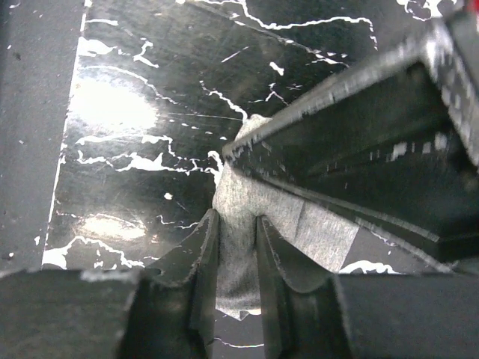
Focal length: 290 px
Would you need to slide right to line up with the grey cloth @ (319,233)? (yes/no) yes
